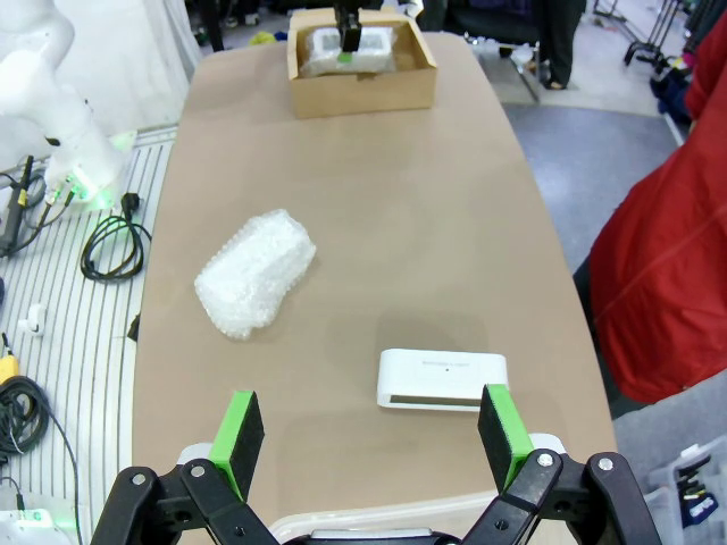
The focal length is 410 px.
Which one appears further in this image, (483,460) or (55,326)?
(55,326)

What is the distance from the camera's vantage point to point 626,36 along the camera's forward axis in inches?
107.97

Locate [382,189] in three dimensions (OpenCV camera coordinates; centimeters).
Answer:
(2.6, -13.6, 60.2)

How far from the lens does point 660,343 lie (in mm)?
501

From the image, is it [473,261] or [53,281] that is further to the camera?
[53,281]

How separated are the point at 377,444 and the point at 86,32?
1.92m

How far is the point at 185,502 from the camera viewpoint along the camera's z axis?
0.279 feet

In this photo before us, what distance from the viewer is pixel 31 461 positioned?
0.52 m

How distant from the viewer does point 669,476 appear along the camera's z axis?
109.8cm

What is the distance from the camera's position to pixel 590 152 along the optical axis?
197.3 cm

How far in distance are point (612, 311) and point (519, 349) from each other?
0.25m

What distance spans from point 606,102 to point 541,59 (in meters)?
0.53

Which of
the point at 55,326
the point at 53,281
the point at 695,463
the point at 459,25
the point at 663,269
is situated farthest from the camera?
the point at 459,25

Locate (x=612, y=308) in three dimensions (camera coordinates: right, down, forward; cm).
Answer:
(41.2, 4.4, 60.3)

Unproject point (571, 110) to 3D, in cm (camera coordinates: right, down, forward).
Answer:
(125.1, -103.0, 213.8)

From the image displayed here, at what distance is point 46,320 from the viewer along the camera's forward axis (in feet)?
2.11

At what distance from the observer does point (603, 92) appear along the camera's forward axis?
89.17 inches

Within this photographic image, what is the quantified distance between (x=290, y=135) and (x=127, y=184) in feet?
1.37

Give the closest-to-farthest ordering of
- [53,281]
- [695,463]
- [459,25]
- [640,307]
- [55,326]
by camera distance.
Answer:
[640,307]
[55,326]
[53,281]
[695,463]
[459,25]

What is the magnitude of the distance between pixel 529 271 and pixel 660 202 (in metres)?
0.23

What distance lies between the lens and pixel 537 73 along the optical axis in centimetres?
220.4

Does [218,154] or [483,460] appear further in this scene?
[218,154]

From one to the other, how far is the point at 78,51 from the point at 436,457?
2.02 metres
